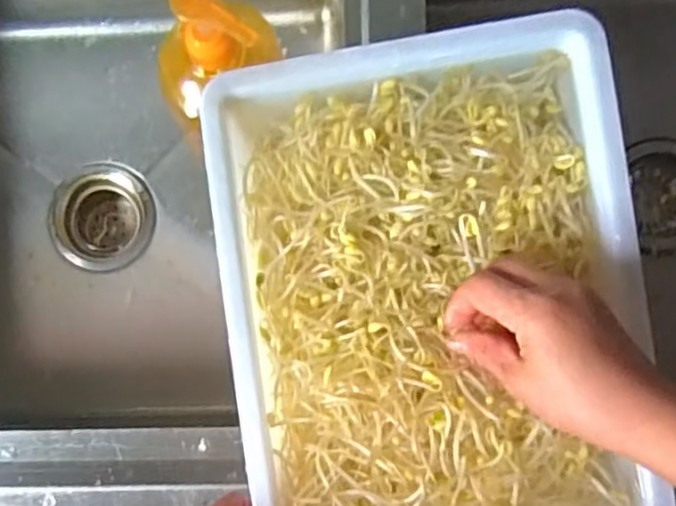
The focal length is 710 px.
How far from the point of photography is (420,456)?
1.388ft

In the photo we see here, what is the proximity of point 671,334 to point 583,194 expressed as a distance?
349 millimetres

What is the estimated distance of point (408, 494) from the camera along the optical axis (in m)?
0.421

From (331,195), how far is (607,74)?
171 mm

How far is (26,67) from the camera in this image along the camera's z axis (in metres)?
0.755

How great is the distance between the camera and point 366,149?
0.463 metres

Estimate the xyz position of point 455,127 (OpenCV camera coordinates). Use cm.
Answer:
(7.1, -7.3, 47.5)

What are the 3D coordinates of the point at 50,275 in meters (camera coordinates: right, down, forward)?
(-0.299, 0.025, 0.716)

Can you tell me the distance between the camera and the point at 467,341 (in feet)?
1.401

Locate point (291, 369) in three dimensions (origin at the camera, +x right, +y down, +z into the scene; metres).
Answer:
(-0.031, 0.076, 0.446)

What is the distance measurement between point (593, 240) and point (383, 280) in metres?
0.128

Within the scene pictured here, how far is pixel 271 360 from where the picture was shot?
440mm

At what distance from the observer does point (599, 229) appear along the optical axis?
0.449 metres

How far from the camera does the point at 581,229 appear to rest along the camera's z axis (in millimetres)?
457

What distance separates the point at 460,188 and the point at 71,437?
330 mm

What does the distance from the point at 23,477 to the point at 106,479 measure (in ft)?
0.213

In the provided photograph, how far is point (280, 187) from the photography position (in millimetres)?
460

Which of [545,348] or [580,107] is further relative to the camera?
[580,107]

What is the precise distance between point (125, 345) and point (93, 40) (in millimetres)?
314
